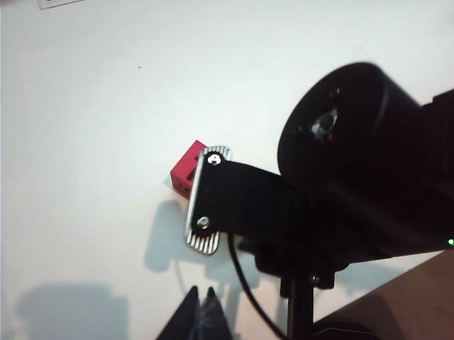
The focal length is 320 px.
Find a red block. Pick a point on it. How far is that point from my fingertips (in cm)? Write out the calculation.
Where the fingertips would meet: pixel (201, 299), depth ≈ 9.5 cm
Red block: pixel (185, 170), depth ≈ 36.4 cm
Ahead = object depth − fingertip depth = 36.4 − 9.5 = 26.9 cm
Right of the fingertips ≈ -4.5 cm
Down from the fingertips ≈ -3.8 cm
Total distance = √(ahead² + right² + down²) = √(26.9² + (-4.5)² + (-3.8)²) = 27.5 cm
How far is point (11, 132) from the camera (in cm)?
41.3
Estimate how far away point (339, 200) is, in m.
0.146
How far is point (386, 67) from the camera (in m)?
0.511
